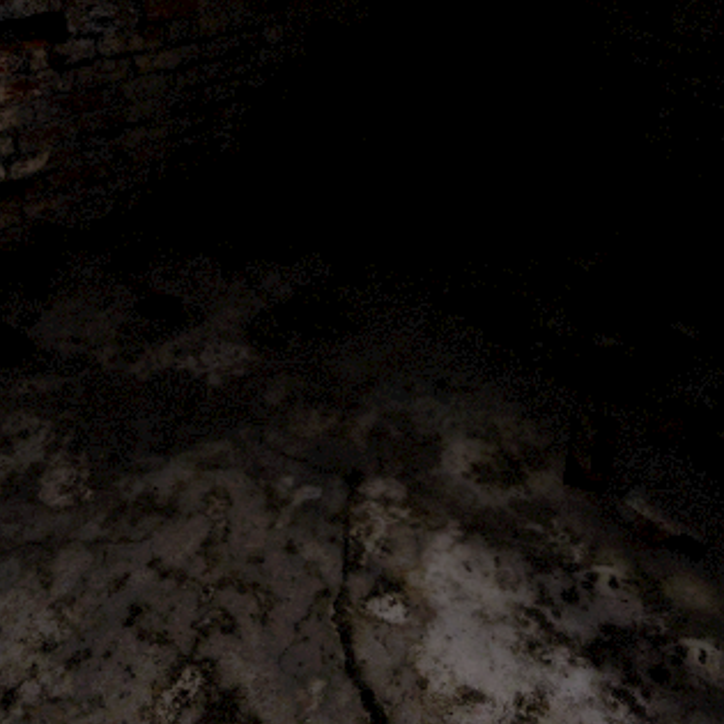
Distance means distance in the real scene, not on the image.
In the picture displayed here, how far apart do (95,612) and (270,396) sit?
95 cm

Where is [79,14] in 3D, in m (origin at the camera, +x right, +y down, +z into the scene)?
(-1.07, -1.30, 2.77)

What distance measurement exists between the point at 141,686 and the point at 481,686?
2.78 ft

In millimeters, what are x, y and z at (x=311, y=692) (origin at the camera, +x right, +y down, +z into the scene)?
(-128, 821, 1780)

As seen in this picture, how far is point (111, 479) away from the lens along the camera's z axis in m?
2.22

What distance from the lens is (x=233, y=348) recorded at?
2.74m

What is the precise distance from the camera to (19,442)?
2295 mm

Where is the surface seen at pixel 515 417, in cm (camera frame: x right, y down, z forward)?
(53, 20, 260)

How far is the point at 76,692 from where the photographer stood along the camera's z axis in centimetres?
172

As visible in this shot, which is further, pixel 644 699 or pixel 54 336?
pixel 54 336

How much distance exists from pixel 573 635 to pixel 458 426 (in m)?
0.80

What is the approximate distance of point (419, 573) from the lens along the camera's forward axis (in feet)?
6.80

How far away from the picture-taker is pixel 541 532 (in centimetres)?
223

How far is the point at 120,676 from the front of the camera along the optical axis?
1.76m

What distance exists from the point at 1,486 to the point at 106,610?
57 centimetres

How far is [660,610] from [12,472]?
1941 mm

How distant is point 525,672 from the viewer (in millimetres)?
1881

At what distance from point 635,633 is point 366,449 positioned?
3.10ft

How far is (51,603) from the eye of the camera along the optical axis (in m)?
1.89
